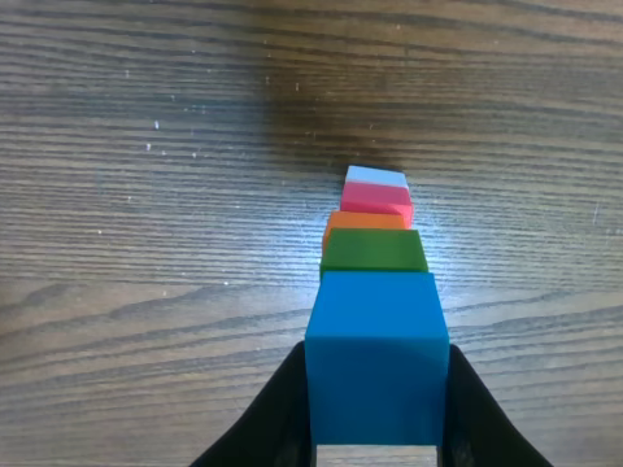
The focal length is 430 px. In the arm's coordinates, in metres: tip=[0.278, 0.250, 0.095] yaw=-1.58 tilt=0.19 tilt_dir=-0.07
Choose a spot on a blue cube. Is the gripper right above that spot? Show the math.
Blue cube: pixel (378, 340)
Where the gripper would land: (377, 368)
Error right in the image ≈ 0.000 m
Error up in the image ≈ 0.019 m
Image right, in the arm's axes = (cos(yaw), sin(yaw)) = (cos(-1.58), sin(-1.58)) = (-0.009, -1.000)
Image up, in the arm's axes = (-sin(yaw), cos(yaw)) = (1.000, -0.009)
Move = error right × image right + error up × image up = 0.000 × (-0.009, -1.000) + 0.019 × (1.000, -0.009) = (0.019, 0.000) m
Target = tip + move = (0.278, 0.250) + (0.019, 0.000) = (0.297, 0.250) m
Distance to move = √(0.019² + 0.000²) = 0.019 m
Lined up (within 0.02 m)? 0.019 < 0.02, so yes
